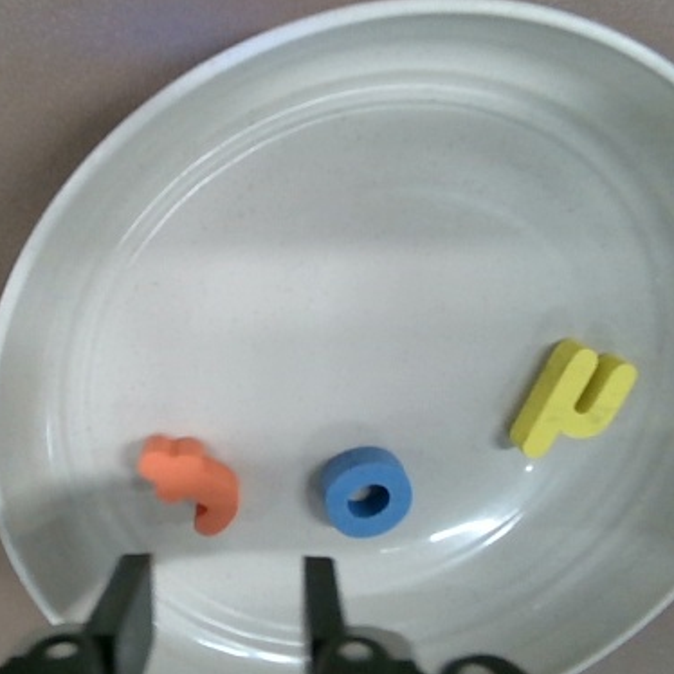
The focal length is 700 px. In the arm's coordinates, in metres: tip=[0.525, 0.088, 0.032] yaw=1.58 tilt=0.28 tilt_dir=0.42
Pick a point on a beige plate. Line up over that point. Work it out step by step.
Beige plate: at (291, 217)
Spot straight below the gripper: (224, 531)
Error right in the picture ≈ 0.020 m
Error up in the picture ≈ 0.084 m
Picture right, in the arm's axes = (cos(yaw), sin(yaw)) = (cos(1.58), sin(1.58)) = (-0.009, 1.000)
Picture up, in the arm's axes = (-sin(yaw), cos(yaw)) = (-1.000, -0.009)
Move = error right · picture right + error up · picture up = 0.020 · (-0.009, 1.000) + 0.084 · (-1.000, -0.009) = (-0.084, 0.019) m
Target = tip + move = (0.525, 0.088) + (-0.084, 0.019) = (0.441, 0.107) m
Distance to move = √((-0.084)² + 0.019²) = 0.086 m
Lined up before the move (within 0.02 m)? 0.086 ≥ 0.02, so no
